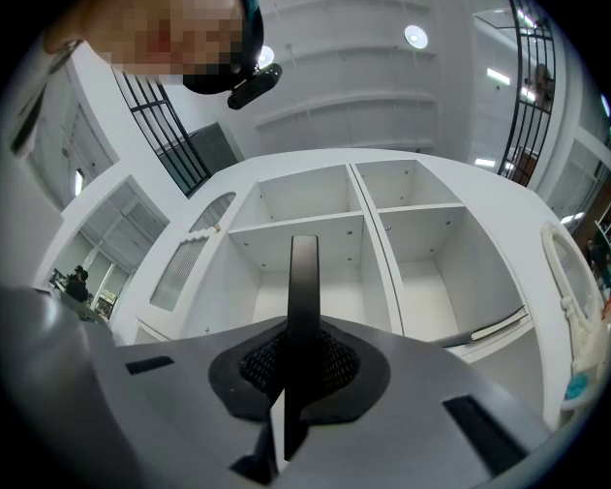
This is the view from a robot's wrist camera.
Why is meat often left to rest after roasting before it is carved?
Resting lets the juices settle back through the meat, so it stays moist when cut.

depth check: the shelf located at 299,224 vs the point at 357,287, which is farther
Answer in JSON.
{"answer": "point at 357,287"}

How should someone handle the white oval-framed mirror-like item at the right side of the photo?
Gently, holding it by the frame

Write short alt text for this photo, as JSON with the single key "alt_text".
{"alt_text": "Fisheye view over a grey gripper facing an empty white shelving unit in a bright room"}

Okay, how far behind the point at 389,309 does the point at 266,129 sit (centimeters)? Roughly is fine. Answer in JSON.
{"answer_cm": 263}

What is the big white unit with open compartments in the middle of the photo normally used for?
Storing or displaying things

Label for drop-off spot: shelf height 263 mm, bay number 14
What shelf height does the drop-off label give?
263 mm

